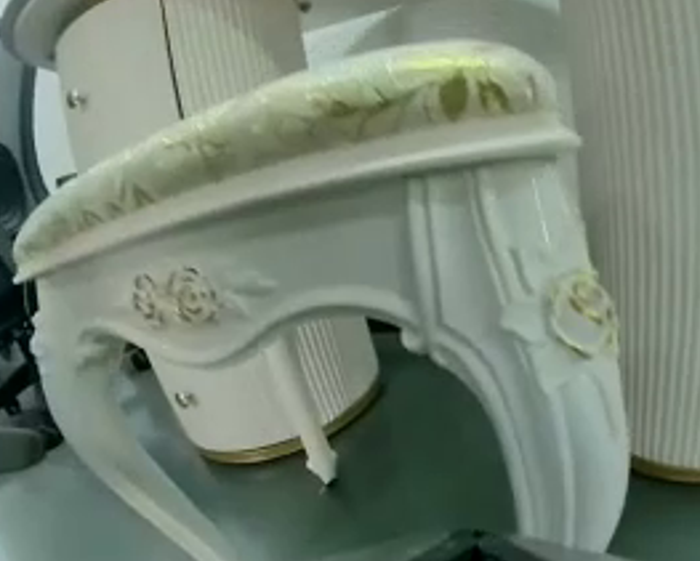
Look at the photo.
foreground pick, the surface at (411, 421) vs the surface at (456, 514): surface at (456, 514)
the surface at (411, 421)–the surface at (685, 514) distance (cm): 42
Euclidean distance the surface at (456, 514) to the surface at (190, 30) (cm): 64
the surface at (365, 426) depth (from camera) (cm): 64
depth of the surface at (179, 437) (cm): 82
